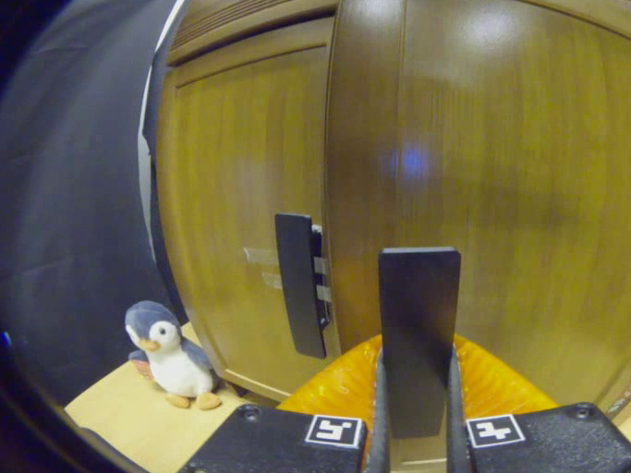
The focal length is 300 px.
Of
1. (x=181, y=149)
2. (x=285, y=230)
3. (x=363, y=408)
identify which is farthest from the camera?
(x=181, y=149)

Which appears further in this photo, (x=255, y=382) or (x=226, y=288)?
(x=255, y=382)

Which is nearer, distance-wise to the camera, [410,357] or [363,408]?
[363,408]

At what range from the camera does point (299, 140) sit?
8.84 inches

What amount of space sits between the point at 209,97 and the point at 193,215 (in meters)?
0.139

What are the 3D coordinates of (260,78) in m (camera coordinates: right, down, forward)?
(-0.061, -0.154, 0.229)

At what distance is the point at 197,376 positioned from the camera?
1.487ft

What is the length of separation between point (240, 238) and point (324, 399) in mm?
219

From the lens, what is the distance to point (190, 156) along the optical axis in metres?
0.290

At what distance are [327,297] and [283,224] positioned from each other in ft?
0.288

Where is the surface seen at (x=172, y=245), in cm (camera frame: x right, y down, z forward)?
(-18.5, 1.4, 34.7)

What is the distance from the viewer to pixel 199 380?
45.5 centimetres

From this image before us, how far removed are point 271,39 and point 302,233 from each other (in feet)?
0.660

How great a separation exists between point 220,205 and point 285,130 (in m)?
0.109

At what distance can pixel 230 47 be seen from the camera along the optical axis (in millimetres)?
239

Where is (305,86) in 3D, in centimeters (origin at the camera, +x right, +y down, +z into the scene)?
(-1.7, -13.2, 21.0)

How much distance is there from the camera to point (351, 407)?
0.082 meters

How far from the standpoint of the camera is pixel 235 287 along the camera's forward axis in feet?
1.038

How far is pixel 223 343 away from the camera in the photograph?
38.2 cm

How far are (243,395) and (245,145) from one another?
1.664 ft

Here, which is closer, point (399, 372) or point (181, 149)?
point (399, 372)

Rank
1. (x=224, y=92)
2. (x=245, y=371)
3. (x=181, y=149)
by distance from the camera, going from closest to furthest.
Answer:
(x=224, y=92)
(x=181, y=149)
(x=245, y=371)

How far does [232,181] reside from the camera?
0.270m
